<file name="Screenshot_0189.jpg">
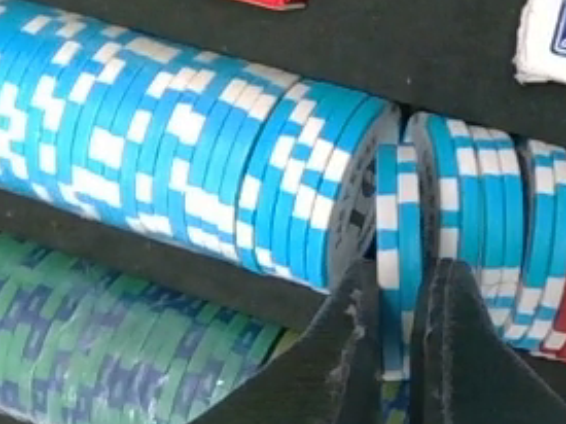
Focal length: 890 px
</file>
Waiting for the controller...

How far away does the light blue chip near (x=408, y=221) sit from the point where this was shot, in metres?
0.133 meters
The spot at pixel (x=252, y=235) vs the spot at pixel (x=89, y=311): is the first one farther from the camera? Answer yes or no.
No
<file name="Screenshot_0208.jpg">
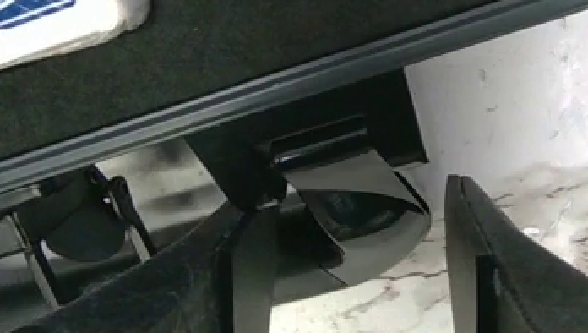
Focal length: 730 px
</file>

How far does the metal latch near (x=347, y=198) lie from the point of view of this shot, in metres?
0.130 meters
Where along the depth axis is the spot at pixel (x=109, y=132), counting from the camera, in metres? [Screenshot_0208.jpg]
0.118 meters
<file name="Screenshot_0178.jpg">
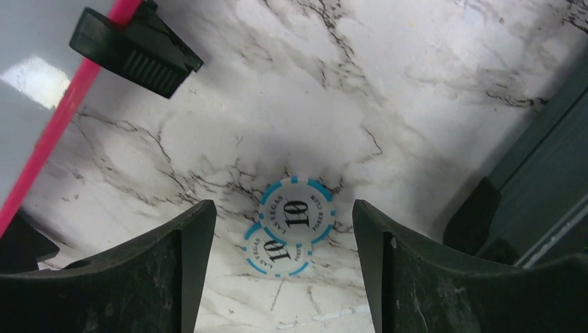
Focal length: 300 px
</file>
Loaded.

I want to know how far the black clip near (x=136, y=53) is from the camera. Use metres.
0.091 meters
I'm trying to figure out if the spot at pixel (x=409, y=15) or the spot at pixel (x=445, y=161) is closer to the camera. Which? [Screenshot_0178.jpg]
The spot at pixel (x=409, y=15)
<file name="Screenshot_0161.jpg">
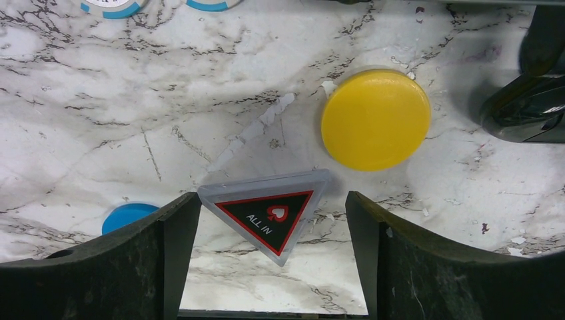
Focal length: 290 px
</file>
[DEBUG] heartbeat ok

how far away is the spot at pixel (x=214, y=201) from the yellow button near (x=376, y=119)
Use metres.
0.096 meters
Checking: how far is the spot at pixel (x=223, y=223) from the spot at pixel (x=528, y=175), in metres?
0.172 meters
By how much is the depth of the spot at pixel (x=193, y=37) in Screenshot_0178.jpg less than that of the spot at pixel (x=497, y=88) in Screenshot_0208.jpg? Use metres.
0.025 meters
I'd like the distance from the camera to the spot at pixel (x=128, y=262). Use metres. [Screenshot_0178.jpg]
0.075 meters
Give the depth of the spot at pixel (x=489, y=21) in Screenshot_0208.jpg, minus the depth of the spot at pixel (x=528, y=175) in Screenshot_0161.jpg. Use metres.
-0.057 meters
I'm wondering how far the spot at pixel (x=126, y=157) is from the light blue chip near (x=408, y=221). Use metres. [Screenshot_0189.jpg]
0.060 meters
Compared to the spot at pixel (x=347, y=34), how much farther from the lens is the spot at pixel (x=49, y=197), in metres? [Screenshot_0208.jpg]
0.042 meters
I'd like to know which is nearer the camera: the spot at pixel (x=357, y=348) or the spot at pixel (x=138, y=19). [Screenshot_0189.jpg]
The spot at pixel (x=357, y=348)
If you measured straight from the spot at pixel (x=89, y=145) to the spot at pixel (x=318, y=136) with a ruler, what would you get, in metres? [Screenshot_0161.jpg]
0.118 meters
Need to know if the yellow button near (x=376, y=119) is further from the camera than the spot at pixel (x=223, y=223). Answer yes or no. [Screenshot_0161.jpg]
No
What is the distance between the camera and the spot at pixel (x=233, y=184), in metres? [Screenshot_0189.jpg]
0.162 meters
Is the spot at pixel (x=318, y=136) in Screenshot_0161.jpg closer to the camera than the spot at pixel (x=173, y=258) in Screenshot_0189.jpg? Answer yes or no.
Yes
